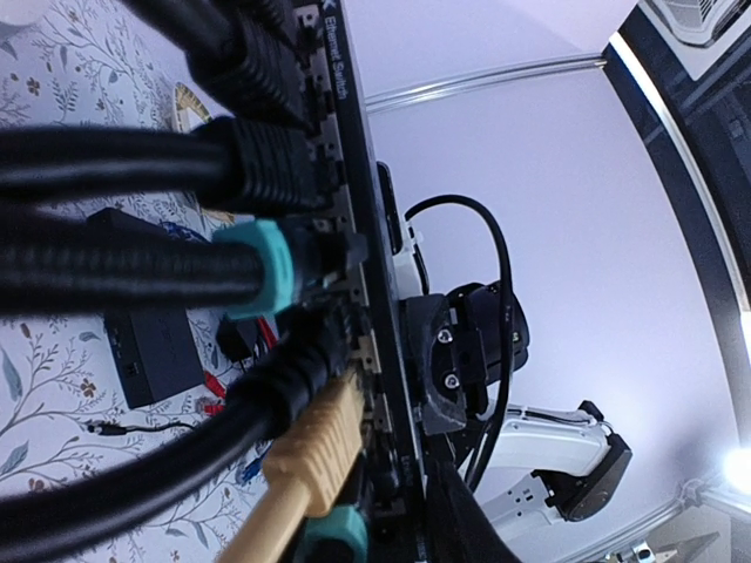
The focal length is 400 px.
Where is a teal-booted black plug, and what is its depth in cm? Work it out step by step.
Position in the image: (306, 257)
Edges: (286, 219), (301, 301)
Apparent size = √((301 − 286)² + (301 − 219)²) = 83 px
Real size ≈ 1.1 cm
Depth = focal length × real size / apparent size = 400 × 1.1 / 83 = 5.3 cm
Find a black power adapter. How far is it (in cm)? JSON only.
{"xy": [157, 363], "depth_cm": 28.2}
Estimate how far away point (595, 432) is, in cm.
34.9
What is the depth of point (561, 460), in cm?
33.3
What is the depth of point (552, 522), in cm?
36.9
